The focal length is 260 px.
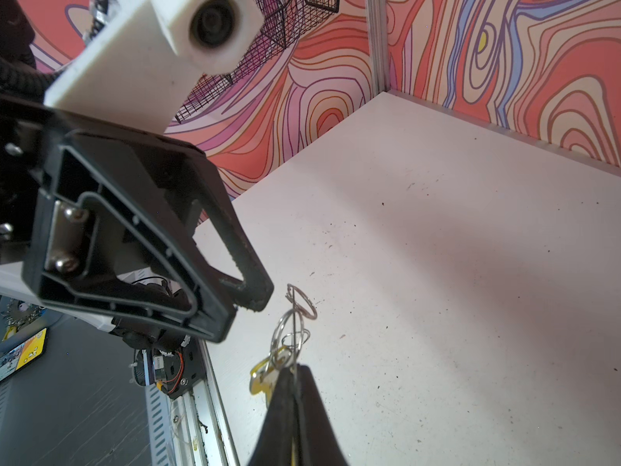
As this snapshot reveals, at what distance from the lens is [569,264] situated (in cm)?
39.5

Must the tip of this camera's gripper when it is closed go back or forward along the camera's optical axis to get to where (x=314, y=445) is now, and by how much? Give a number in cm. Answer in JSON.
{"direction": "back", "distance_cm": 3.3}

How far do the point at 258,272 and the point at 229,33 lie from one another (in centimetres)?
9.6

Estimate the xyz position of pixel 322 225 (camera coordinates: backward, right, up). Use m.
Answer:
(-0.560, 0.022, 0.014)

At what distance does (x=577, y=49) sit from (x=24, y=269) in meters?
0.689

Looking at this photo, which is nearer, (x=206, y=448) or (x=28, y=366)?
(x=206, y=448)

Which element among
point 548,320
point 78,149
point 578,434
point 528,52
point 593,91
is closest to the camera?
point 78,149

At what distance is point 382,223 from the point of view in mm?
521

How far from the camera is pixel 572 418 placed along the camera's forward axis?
1.013ft

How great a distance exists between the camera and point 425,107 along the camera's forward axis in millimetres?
680

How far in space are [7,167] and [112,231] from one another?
4.0 cm

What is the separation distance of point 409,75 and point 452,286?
22.15 inches

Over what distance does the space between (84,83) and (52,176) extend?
1.53 inches

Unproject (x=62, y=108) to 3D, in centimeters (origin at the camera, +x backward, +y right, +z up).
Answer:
(-9.5, -9.8, 4.6)

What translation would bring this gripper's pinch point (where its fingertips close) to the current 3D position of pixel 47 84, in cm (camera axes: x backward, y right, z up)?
(-0.6, -10.1, 10.8)

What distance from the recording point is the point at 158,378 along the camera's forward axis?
0.442 meters

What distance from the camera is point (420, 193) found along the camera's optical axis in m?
0.536

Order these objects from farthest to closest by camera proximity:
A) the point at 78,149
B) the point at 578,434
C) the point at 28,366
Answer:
the point at 28,366 > the point at 578,434 > the point at 78,149

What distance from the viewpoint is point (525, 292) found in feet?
1.278

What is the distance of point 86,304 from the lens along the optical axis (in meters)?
0.095

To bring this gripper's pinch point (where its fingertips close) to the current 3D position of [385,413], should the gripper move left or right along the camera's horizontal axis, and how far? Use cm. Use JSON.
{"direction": "right", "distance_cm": 10.5}

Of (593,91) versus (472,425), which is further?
(593,91)

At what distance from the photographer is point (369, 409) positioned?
358mm

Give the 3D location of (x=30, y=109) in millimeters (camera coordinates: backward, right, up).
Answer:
(-86, -101, 42)

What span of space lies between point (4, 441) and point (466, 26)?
1192 mm

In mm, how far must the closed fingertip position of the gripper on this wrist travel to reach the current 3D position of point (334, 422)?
330

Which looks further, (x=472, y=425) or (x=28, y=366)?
(x=28, y=366)
